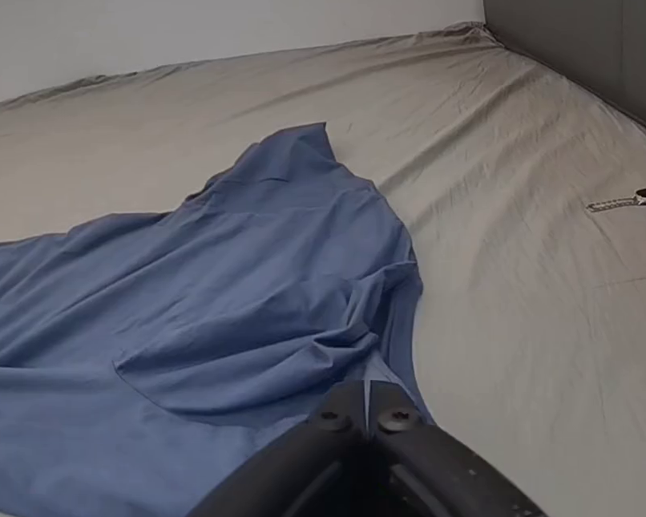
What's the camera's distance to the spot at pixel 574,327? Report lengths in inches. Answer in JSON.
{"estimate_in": 12.6}
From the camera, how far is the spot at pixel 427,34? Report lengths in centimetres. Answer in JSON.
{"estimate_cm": 121.5}
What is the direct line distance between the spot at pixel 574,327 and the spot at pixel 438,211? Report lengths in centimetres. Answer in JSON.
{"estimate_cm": 20.3}
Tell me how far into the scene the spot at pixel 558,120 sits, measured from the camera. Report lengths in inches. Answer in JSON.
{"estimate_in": 24.5}
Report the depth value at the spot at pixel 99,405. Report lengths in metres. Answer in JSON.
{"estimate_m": 0.313}
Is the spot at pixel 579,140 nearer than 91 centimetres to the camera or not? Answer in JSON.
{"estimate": true}
